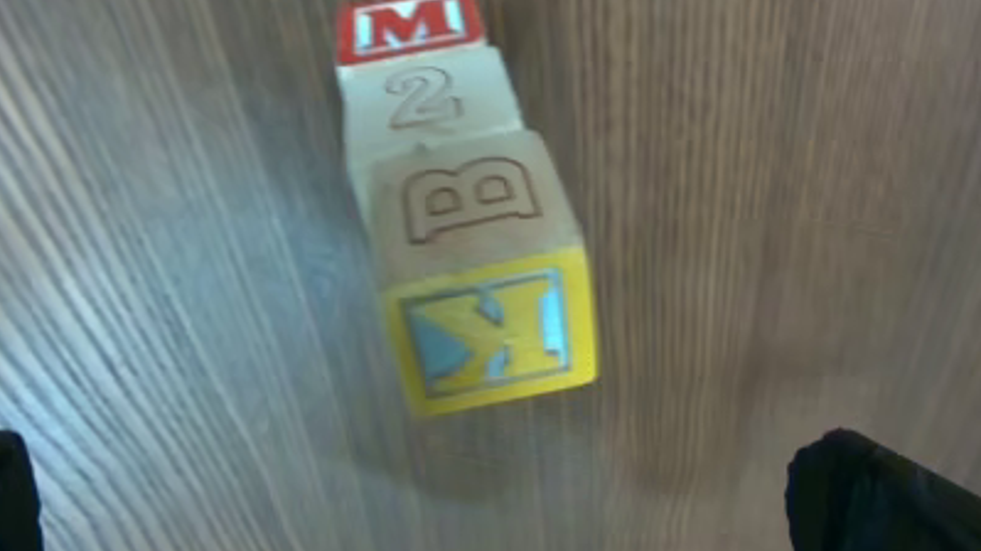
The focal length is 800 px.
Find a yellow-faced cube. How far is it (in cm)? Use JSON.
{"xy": [478, 239], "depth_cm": 11.4}
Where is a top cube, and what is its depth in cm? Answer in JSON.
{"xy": [429, 20], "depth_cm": 16.7}
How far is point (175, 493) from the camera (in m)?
0.283
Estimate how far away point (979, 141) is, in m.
0.220
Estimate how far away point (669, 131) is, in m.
0.210
